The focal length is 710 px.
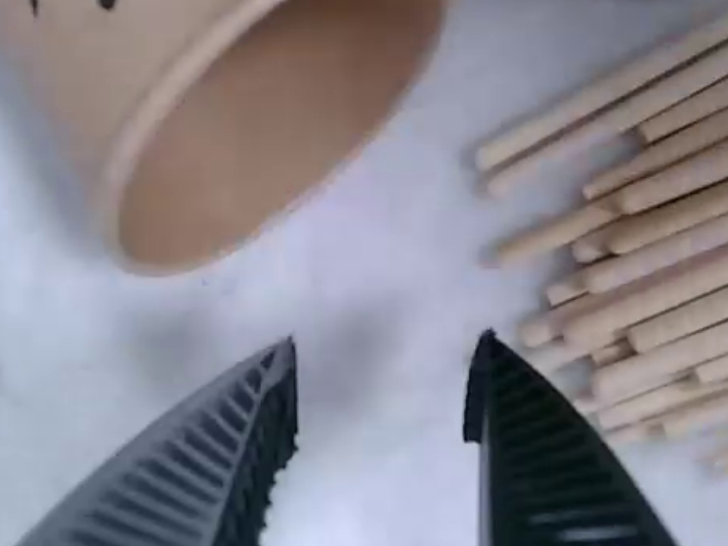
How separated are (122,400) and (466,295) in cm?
8.4

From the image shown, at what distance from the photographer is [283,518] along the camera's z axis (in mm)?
165

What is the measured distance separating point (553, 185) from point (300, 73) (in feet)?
0.193

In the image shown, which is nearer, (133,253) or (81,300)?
(133,253)

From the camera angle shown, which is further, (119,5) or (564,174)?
(564,174)

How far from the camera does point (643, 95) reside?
14.3 centimetres

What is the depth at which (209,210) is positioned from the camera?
14.3 cm

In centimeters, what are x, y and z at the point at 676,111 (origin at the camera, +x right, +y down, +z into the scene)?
(6.2, -3.2, 14.2)

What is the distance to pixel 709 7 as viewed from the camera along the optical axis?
14.6 cm

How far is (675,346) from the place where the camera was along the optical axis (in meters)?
0.144

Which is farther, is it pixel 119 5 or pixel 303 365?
pixel 303 365

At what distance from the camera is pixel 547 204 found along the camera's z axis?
0.500 ft

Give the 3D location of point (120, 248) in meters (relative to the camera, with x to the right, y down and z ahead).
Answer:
(-0.037, -0.004, 0.106)

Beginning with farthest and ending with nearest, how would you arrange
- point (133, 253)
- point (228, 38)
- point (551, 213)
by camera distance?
point (551, 213), point (133, 253), point (228, 38)

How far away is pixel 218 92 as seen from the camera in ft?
0.503

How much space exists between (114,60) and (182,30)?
1.1cm

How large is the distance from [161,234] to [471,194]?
66mm

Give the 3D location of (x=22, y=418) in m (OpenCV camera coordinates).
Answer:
(-0.083, 0.035, 0.173)

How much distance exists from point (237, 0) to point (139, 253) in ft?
0.163

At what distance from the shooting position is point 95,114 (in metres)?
0.092

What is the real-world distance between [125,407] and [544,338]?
9.7cm

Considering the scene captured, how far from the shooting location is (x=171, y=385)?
167 mm

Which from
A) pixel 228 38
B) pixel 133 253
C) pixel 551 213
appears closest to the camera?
pixel 228 38
